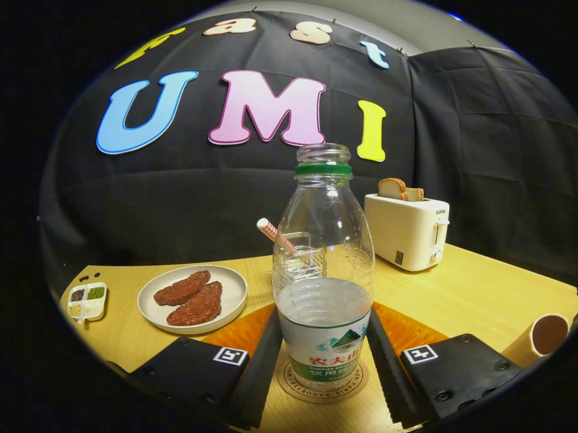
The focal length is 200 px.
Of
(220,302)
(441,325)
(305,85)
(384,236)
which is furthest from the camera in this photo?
(305,85)

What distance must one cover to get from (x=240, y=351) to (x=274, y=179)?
19.36 inches

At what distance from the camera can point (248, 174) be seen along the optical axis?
1.637 ft

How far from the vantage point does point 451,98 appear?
581 millimetres

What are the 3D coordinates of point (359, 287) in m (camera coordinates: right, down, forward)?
(0.037, 0.045, 0.097)

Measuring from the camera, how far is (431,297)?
0.246 metres

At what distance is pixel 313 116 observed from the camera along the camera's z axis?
1.787ft

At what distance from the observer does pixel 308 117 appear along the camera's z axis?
53.7 centimetres

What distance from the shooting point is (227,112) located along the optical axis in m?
0.442

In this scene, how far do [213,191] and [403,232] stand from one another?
0.451m

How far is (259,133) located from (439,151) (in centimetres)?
86.4

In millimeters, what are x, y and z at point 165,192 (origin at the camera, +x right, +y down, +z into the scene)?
(-313, -70, 423)

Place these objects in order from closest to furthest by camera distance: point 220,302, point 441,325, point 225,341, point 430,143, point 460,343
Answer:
1. point 460,343
2. point 225,341
3. point 441,325
4. point 220,302
5. point 430,143

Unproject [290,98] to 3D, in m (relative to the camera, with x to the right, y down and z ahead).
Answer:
(-0.017, -0.409, 0.502)

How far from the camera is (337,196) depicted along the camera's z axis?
0.331 feet

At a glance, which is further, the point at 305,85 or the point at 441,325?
the point at 305,85

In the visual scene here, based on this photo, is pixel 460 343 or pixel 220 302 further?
pixel 220 302

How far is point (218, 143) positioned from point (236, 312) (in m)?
0.432

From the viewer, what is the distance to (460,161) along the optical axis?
0.633 m

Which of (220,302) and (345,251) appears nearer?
(345,251)

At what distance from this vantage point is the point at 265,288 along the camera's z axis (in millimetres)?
341

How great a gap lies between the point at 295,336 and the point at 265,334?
2.0cm

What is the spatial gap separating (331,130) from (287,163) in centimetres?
21.3
